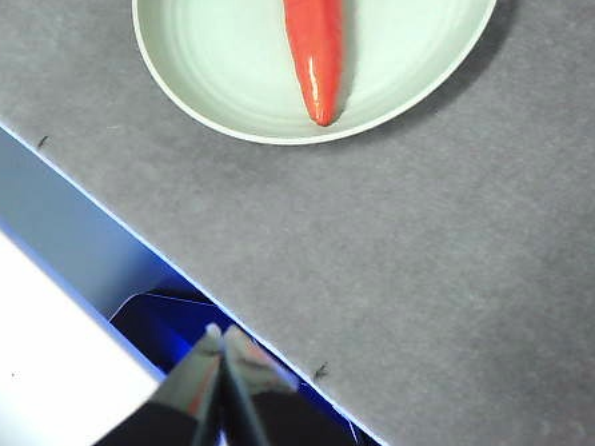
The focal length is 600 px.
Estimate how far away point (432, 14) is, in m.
0.323
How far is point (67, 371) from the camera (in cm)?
35.6
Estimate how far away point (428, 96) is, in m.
0.318
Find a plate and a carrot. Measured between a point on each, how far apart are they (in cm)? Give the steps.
Plate: pixel (414, 32), depth: about 32.4 cm
Carrot: pixel (310, 4), depth: about 31.3 cm
Offset across the image: about 5.8 cm
Depth offset = 32.4 - 31.3 = 1.1 cm
Straight-line distance = sqrt(offset across the image^2 + depth offset^2) = sqrt(5.8^2 + 1.1^2) = 5.9 cm
